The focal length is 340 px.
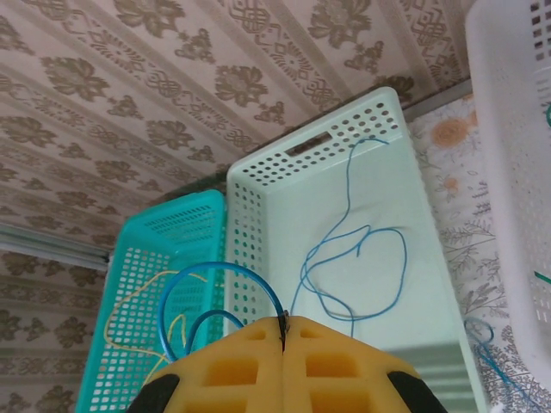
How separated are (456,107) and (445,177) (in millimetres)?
95

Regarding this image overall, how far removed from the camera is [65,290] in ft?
2.573

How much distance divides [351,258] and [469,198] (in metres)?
0.148

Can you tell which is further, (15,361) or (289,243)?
(15,361)

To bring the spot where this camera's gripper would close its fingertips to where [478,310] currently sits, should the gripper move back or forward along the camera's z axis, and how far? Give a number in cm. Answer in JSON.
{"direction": "forward", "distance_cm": 22.5}

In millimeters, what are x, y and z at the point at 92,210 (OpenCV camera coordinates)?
(-377, 8, 678)

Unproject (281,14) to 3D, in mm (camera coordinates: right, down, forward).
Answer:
(3, -197, 342)

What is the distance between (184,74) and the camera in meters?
0.399

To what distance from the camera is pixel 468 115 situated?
0.394 m

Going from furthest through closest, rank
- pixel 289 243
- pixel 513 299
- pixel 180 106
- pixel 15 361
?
pixel 15 361, pixel 289 243, pixel 180 106, pixel 513 299

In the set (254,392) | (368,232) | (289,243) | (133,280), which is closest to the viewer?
(254,392)

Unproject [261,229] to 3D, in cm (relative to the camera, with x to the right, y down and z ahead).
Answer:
(-2.5, 3.5, 50.5)

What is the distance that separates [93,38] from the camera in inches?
13.84

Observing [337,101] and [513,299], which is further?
[337,101]

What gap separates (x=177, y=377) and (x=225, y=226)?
0.392 meters

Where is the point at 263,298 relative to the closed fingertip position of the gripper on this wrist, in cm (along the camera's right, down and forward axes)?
(-2.2, 9.1, 36.5)

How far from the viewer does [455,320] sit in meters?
0.257

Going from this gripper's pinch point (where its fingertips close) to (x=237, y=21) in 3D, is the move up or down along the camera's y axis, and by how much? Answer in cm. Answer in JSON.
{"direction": "up", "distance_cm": 22.6}

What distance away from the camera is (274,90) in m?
0.430

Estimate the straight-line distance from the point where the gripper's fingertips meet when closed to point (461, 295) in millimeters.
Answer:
303

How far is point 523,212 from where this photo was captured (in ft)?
0.846

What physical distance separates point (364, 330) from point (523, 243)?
19.6 centimetres

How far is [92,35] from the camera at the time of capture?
1.147ft

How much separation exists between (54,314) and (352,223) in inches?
28.06

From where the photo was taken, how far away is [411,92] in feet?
1.450

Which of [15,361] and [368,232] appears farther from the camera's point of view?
[15,361]

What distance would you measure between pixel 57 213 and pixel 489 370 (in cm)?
75.7
